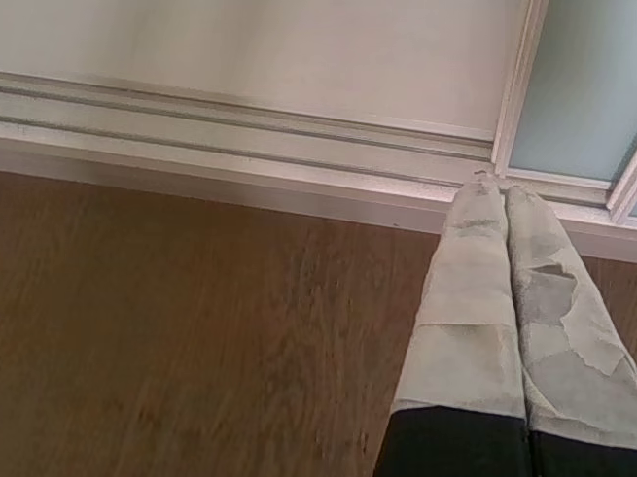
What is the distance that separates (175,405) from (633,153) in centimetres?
54.5

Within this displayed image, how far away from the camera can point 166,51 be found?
2.657 ft

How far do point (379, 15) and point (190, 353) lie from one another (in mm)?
470

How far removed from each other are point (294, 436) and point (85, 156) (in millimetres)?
402

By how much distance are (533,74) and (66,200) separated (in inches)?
22.69

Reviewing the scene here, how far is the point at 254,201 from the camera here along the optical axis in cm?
78.1

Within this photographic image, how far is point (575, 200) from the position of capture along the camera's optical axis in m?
0.66

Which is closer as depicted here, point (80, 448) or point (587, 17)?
point (587, 17)

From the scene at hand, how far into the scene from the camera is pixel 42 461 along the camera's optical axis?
69.3 cm

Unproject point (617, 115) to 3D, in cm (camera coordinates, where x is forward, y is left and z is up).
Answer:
(54.3, -27.7, 11.6)

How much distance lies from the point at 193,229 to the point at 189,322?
115mm

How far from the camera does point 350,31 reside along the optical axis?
0.79 metres

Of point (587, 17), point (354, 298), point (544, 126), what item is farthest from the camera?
point (354, 298)

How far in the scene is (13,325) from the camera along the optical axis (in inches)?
29.96

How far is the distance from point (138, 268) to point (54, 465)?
220 mm

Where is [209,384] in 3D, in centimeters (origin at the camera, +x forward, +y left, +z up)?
(70.5, 11.2, -15.6)

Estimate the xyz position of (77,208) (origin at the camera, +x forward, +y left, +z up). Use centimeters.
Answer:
(81.6, 28.1, 3.6)

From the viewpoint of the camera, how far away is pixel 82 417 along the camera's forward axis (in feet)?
2.32

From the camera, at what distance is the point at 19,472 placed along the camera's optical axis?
0.69 metres

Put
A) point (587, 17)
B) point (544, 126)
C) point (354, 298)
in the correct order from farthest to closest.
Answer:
1. point (354, 298)
2. point (544, 126)
3. point (587, 17)

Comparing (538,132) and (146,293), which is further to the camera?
(146,293)

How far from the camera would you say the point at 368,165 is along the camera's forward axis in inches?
28.23
